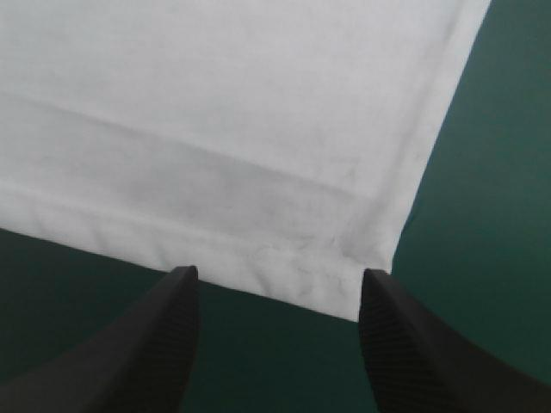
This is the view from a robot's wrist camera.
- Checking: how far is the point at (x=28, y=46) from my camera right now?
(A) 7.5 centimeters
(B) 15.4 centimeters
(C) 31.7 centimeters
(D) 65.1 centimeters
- B
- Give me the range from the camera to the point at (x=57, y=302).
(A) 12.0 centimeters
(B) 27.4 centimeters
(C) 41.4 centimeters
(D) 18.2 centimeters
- D
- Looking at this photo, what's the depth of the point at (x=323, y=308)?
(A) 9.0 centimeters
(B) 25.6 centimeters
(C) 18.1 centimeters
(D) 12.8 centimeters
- C
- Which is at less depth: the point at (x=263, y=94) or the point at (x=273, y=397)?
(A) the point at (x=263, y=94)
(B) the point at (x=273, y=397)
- A
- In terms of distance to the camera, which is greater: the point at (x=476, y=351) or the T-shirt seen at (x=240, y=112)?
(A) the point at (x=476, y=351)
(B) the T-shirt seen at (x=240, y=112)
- B
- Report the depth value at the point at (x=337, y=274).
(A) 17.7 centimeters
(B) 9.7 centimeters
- A
